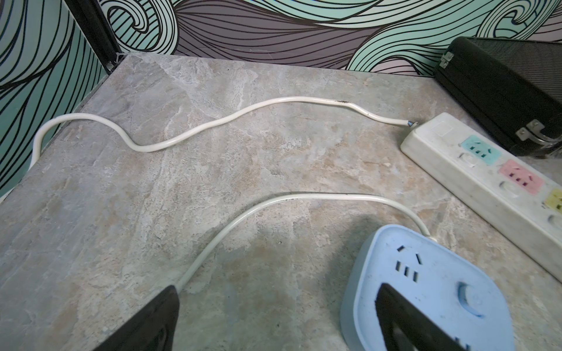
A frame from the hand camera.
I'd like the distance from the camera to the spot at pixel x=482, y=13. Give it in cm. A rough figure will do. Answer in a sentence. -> From where the picture was taken, the spot at pixel x=482, y=13 is about 34 centimeters away.
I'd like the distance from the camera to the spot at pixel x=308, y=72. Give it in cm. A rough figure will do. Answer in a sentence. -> From where the picture was taken, the spot at pixel x=308, y=72 is about 36 centimeters away.
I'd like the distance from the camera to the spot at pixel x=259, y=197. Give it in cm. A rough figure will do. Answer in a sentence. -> From where the picture was taken, the spot at pixel x=259, y=197 is about 21 centimeters away.
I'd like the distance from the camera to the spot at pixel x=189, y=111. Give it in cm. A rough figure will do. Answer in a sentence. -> From where the picture was taken, the spot at pixel x=189, y=111 is about 28 centimeters away.
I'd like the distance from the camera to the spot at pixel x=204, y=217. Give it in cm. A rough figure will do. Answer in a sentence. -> From where the picture was taken, the spot at pixel x=204, y=217 is about 19 centimeters away.
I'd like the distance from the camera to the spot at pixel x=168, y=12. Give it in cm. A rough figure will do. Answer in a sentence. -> From where the picture was taken, the spot at pixel x=168, y=12 is about 32 centimeters away.
